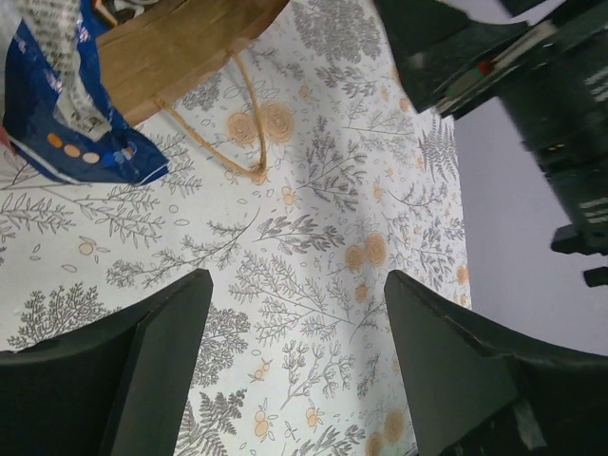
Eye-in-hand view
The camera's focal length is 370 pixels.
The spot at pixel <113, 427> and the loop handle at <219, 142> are 246 mm apart.
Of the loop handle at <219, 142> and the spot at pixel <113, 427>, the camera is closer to the spot at pixel <113, 427>.
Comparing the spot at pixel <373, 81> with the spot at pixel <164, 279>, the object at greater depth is the spot at pixel <373, 81>.
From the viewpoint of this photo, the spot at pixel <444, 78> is 222 mm away.
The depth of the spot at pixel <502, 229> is 612 mm.
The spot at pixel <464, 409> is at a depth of 80 mm.
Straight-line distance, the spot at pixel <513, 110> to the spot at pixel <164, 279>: 241 mm.
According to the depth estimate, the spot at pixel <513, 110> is 205 mm from the camera.
